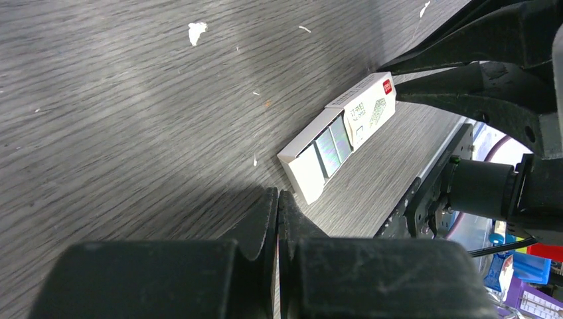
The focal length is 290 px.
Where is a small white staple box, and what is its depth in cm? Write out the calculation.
Pixel: (354, 115)
Opposite edges: (322, 111), (358, 148)
Size in pixels = √((358 − 322)² + (148 − 111)²) = 52 px
Real size ≈ 3.2 cm
Distance = focal length × real size / size in pixels = 290 × 3.2 / 52 = 17.8 cm
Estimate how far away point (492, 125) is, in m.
0.15
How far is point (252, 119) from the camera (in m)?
0.14
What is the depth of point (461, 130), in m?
0.38
